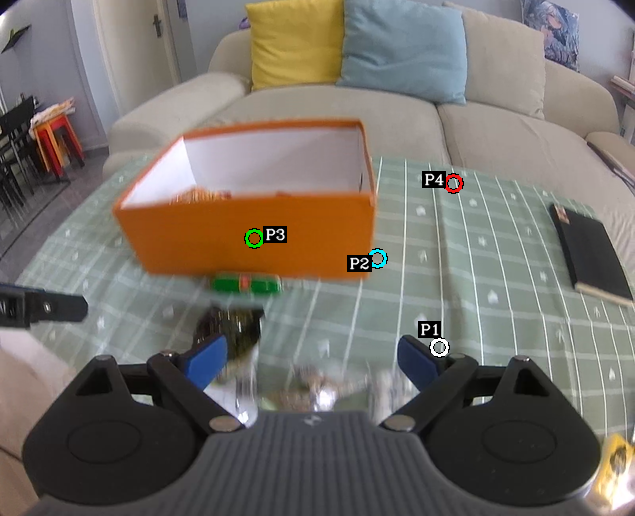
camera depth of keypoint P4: 48.8 cm
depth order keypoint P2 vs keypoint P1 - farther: keypoint P2
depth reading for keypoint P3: 30.8 cm
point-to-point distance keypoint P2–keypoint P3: 15.8 cm
